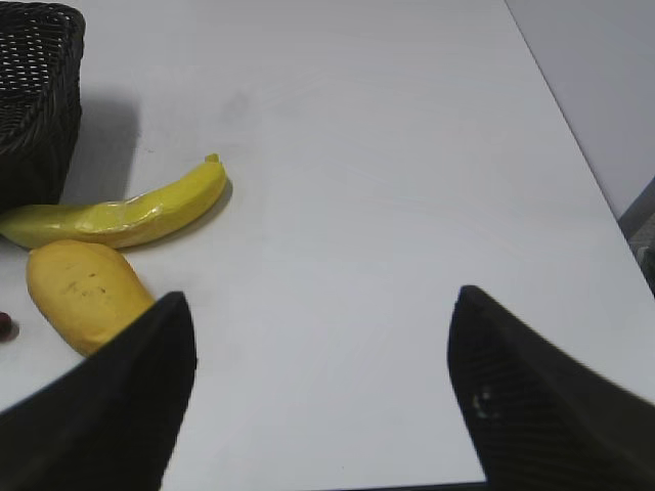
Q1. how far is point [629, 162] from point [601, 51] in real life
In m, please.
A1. 0.117m

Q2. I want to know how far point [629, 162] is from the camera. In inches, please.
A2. 17.6in

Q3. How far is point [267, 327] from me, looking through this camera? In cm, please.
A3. 37.2cm

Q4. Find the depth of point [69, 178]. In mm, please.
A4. 452mm

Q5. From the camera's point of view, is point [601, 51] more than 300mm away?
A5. Yes

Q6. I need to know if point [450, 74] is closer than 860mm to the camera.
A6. Yes

